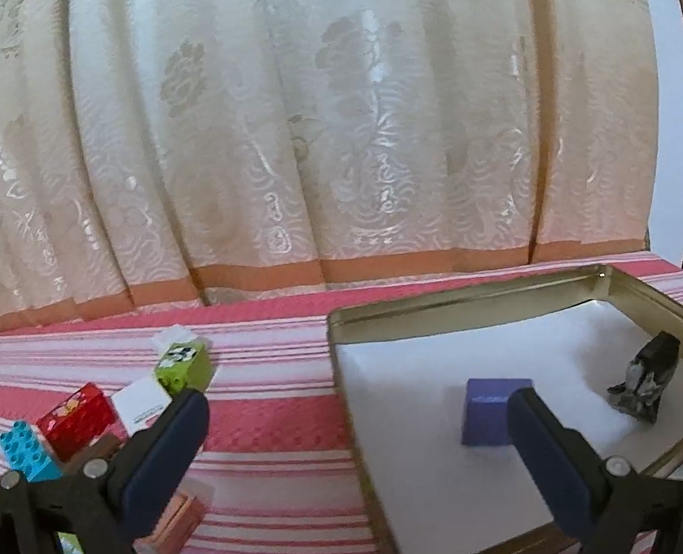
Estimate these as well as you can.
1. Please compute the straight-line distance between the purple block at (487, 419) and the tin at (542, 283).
The 3D distance between the purple block at (487, 419) and the tin at (542, 283) comes to 17.3 cm.
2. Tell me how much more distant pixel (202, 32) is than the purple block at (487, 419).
The camera's distance to pixel (202, 32) is greater than its distance to the purple block at (487, 419) by 10.8 cm.
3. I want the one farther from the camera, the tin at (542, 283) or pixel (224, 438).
Comparing the tin at (542, 283) with pixel (224, 438), the object at greater depth is the tin at (542, 283).
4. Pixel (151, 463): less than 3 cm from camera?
No.
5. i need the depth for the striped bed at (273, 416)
The photo places the striped bed at (273, 416) at a depth of 23.3 cm.
